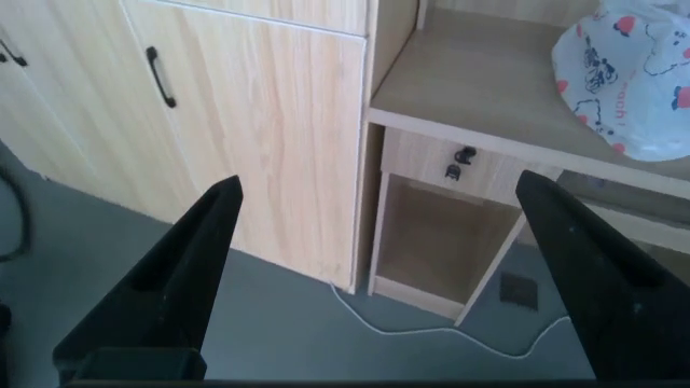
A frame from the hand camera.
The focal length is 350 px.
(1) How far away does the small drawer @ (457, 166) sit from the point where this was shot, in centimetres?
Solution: 55.3
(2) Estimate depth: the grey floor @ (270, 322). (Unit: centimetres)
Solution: 95.2
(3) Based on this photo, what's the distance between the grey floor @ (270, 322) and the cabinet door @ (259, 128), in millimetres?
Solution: 557
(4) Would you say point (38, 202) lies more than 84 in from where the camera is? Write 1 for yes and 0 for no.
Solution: 0
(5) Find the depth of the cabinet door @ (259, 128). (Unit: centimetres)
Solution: 64.2
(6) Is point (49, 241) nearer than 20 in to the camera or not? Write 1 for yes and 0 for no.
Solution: 0
